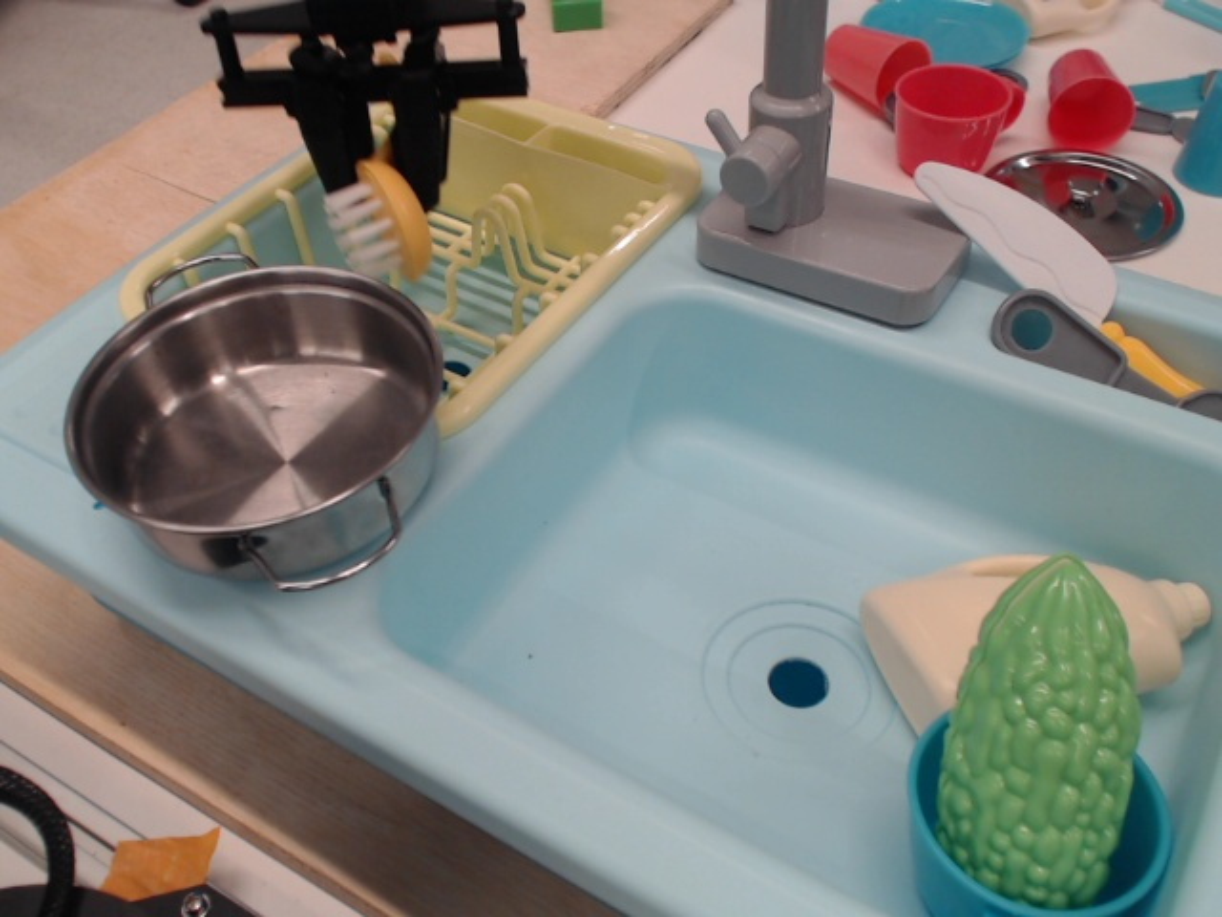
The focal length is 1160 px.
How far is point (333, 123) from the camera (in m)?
0.380
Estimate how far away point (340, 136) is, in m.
0.383
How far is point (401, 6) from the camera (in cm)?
36.6
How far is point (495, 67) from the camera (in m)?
0.377
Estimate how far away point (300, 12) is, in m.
0.374
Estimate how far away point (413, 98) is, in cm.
37.4
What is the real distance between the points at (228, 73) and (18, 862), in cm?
25.2
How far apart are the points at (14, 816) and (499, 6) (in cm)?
26.8
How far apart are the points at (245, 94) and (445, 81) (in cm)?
6.8
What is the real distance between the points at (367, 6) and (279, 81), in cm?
4.3
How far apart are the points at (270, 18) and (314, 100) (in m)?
0.028
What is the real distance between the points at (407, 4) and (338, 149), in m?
0.052
